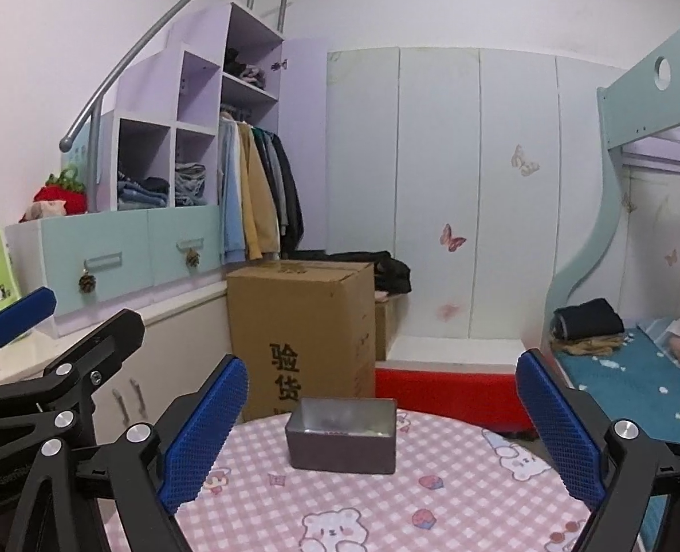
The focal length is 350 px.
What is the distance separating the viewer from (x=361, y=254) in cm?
155.3

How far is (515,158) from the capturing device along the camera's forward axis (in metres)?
1.458

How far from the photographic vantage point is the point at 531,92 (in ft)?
4.472

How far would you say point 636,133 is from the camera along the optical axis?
0.944 metres

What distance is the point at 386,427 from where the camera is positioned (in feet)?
1.676

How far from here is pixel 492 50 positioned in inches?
54.35

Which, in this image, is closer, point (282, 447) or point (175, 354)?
point (282, 447)

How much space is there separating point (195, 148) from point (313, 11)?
3.731 ft

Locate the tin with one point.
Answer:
[341, 433]

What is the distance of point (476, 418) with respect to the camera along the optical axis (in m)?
1.378

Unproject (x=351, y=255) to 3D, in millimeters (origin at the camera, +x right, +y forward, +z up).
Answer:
(51, 1599, 93)

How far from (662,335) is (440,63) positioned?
174.2 centimetres

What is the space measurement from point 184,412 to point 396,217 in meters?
1.676

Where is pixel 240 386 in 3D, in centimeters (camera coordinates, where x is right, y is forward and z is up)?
(-3.3, 11.1, -3.7)

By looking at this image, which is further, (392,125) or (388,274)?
(392,125)

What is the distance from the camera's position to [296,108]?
65.21 inches

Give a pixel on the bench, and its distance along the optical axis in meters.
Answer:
(384, 523), 0.332 meters

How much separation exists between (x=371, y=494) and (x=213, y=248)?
3.638ft

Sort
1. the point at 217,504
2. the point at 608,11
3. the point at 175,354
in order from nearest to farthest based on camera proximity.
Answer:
the point at 217,504 → the point at 175,354 → the point at 608,11
